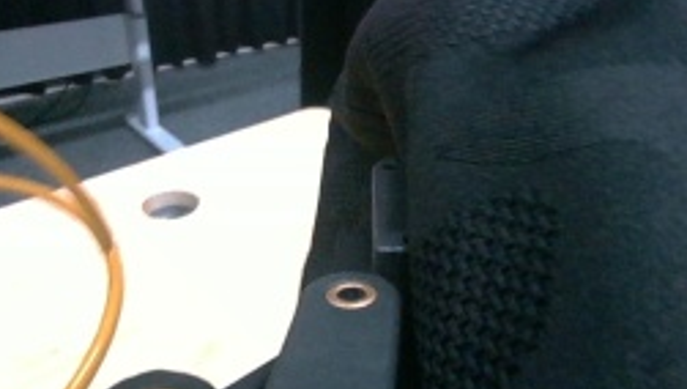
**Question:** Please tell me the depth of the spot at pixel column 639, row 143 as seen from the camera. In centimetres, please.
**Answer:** 6.1 centimetres or so.

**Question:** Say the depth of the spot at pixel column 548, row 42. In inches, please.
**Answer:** 2.8 inches, roughly.

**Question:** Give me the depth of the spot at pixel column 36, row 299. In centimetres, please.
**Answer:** Roughly 43.1 centimetres from the viewpoint.

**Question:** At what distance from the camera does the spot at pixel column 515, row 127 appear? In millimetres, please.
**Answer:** That's 70 millimetres.

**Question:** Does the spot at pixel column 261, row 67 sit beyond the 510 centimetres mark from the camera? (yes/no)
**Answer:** No

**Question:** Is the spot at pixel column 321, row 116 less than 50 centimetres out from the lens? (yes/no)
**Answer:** No

